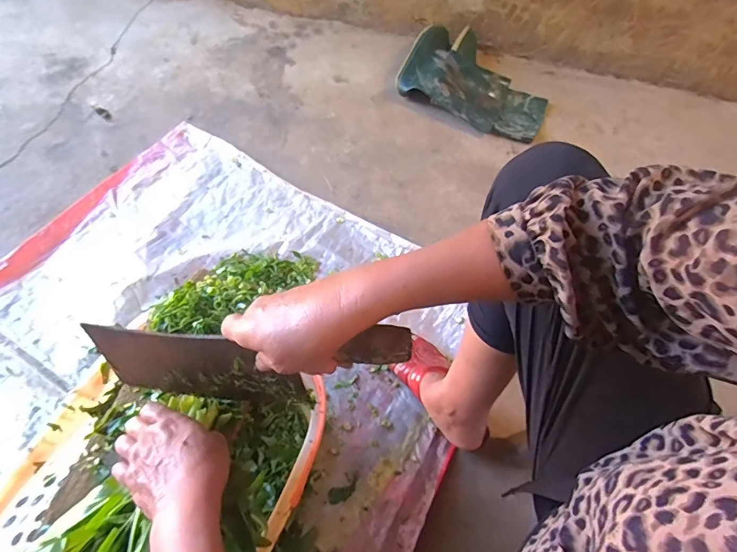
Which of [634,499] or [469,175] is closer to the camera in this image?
[634,499]

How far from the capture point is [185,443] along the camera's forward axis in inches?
15.20

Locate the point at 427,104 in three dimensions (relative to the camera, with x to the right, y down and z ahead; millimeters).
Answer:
(152, -444, 1102)

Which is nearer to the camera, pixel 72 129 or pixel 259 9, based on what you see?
pixel 72 129

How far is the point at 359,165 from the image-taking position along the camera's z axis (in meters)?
1.032

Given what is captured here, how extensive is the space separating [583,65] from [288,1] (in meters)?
0.884

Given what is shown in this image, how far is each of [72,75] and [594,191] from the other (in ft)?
4.470

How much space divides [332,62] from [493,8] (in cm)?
45.9

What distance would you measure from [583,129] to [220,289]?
1.054 m

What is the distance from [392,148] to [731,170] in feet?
2.691

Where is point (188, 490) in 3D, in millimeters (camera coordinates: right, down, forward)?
(-146, 174, 346)

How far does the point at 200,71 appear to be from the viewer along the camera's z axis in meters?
1.171

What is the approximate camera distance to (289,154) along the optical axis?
3.407 ft

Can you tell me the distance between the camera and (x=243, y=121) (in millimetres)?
1085

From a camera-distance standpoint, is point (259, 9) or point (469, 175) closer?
point (469, 175)

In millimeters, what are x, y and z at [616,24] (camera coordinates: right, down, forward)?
(651, -661, 1121)

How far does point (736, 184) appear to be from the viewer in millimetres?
244

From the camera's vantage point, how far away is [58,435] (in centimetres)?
50.8

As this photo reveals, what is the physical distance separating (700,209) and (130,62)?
1384 millimetres

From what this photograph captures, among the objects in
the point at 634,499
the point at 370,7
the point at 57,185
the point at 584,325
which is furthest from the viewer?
the point at 370,7

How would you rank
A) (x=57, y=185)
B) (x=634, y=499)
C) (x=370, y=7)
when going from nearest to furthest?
1. (x=634, y=499)
2. (x=57, y=185)
3. (x=370, y=7)

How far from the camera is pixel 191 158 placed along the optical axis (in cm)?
101.2

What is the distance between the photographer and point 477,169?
1041 mm
